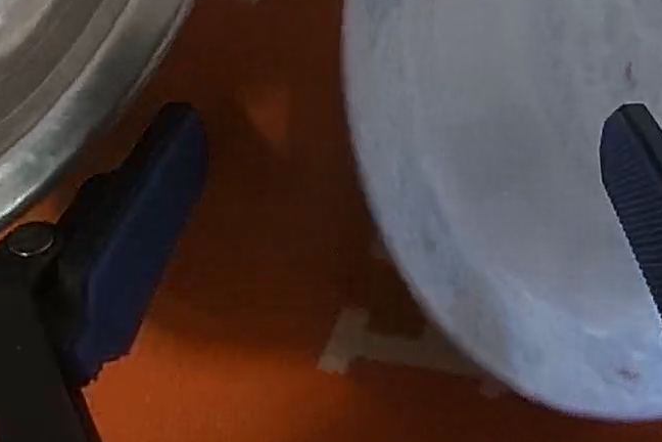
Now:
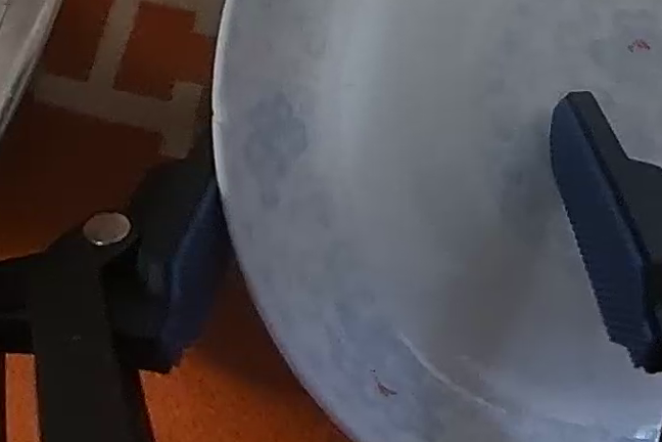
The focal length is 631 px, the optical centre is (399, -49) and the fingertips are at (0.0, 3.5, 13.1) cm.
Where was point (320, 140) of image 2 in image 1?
[410, 1]
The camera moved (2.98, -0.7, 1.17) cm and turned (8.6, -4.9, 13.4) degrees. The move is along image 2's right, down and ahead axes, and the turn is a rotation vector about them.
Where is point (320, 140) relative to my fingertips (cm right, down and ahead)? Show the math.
Match in image 1: (410, 1)
Lens distortion: small
Corrected for the turn = (410, 1) rotated by (-8.6, 4.9, -13.4) degrees = (488, 87)
Parallax in x = 488 - 320 = 168 px
Pixels from centre = 488 - 399 = 89 px
Depth = (focal length * move right - pixels from centre * move ahead) / parallax = (631 * 2.98 - 89 * 1.17) / 168 = (1880.38 - 104.13) / 168 = 1776.25 / 168 = 10.6 cm
Right of the camera = (x - centre x) * depth / focal length = (320 - 399) * 10.6 / 631 = -1.3 cm
Down from the camera = (y - centre y) * depth / focal length = (140 - (-49)) * 10.6 / 631 = 3.2 cm
Offset = (right, down, depth) - fingertips = (-1.3, 3.2, 10.6) - (0.0, 3.5, 13.1) = (-1.3, -0.3, -2.5) cm
If I closed now, would that point be between the fingertips? yes
